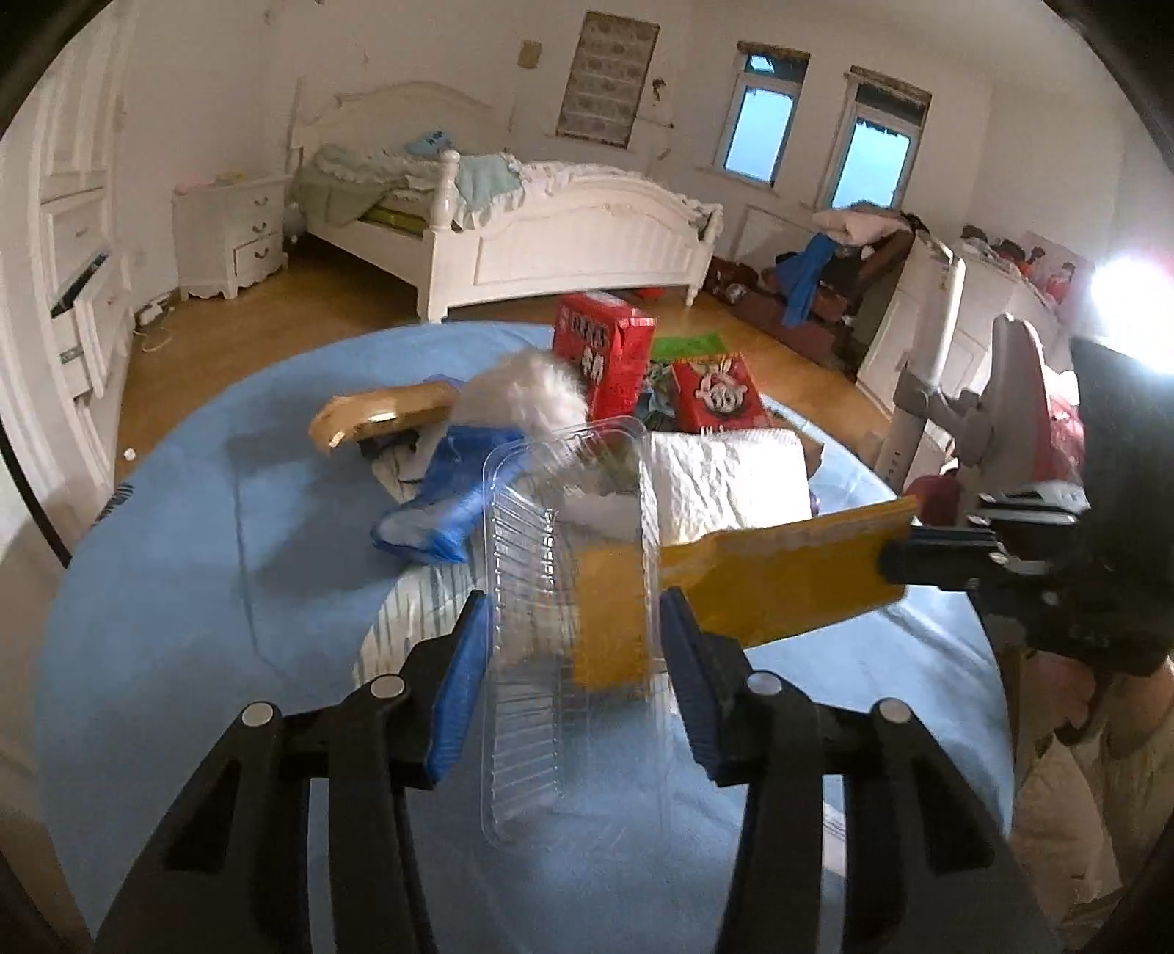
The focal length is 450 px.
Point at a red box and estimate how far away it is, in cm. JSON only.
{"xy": [601, 332], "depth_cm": 22.2}
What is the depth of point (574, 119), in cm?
303.0
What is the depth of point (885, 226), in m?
1.88
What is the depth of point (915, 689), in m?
0.18
